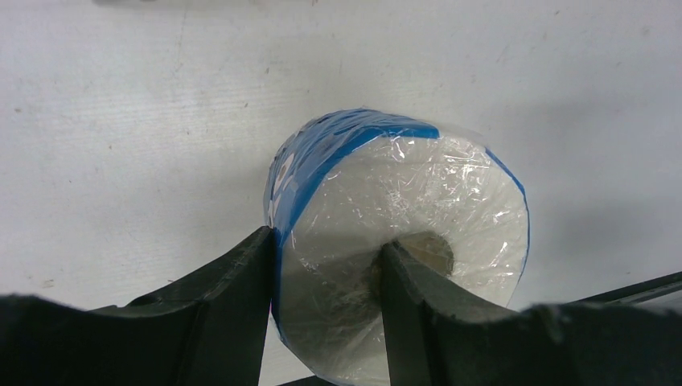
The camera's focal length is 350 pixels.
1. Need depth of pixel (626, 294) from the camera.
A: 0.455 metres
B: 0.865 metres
A: 0.455 metres
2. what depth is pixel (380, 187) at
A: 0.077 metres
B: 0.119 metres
B: 0.119 metres
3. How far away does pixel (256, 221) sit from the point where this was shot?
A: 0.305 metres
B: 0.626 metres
A: 0.305 metres
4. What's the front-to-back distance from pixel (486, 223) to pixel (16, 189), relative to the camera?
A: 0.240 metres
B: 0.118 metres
B: 0.118 metres
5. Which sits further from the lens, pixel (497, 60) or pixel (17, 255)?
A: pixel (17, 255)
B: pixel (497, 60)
B: pixel (497, 60)
